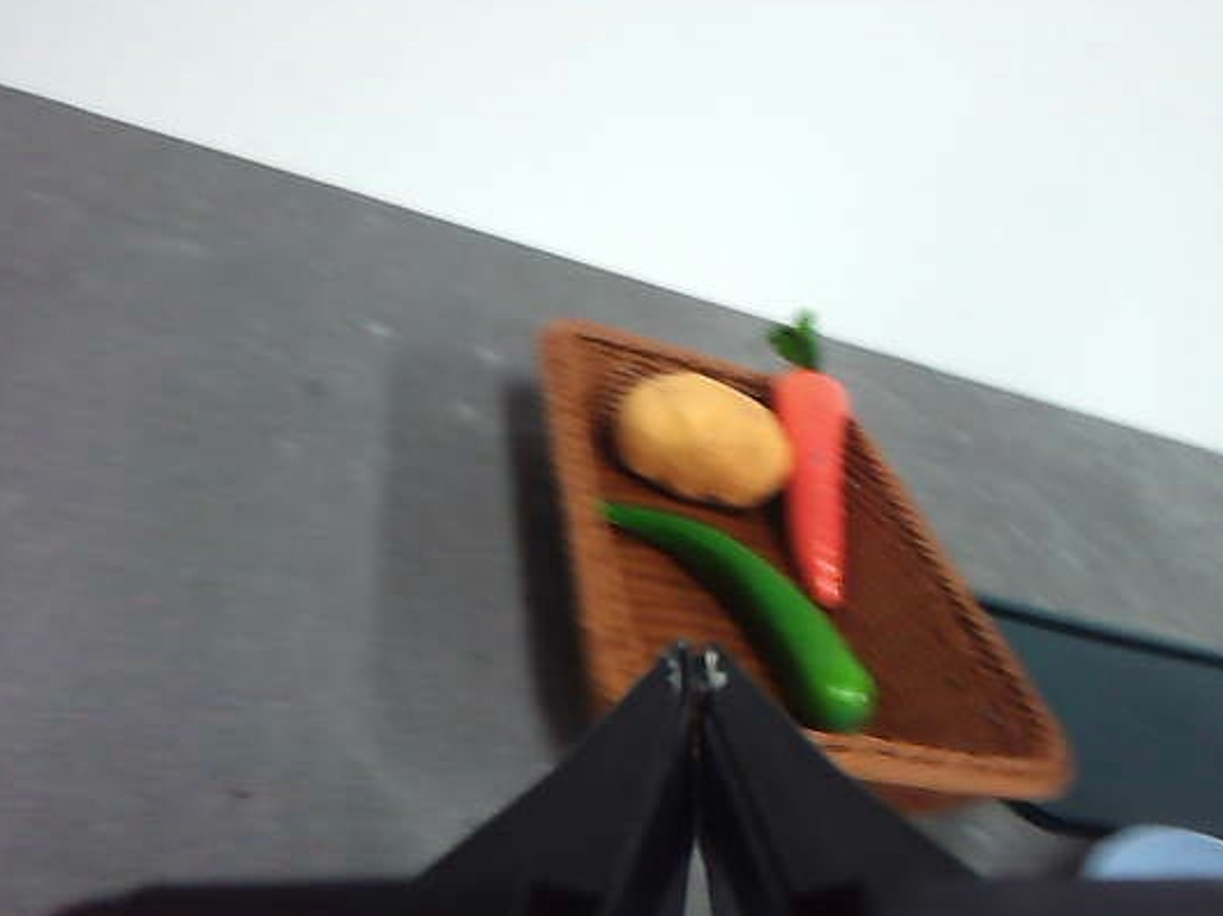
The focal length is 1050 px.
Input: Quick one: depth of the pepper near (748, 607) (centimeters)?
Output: about 45.9 centimeters
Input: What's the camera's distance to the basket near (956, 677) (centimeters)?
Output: about 45.2 centimeters
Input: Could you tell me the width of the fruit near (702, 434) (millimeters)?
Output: about 62 millimeters
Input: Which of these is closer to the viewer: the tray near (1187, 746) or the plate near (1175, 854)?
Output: the plate
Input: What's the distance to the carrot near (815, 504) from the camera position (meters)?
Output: about 0.527 meters
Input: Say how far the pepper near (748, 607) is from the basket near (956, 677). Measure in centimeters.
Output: about 9.4 centimeters
